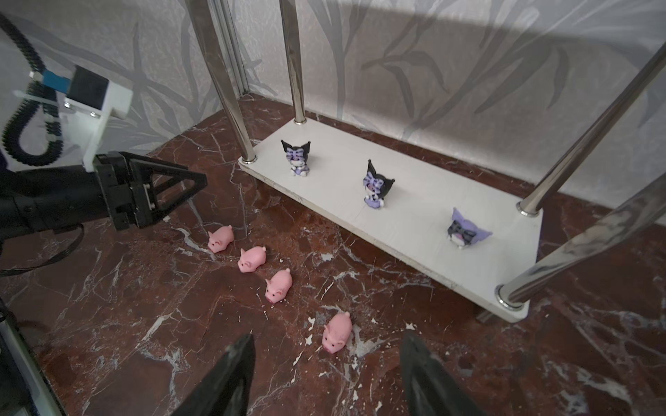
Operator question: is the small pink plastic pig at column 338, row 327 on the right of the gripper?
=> yes
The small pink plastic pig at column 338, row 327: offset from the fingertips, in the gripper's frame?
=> 0.022 m right, 0.180 m down, 0.148 m forward
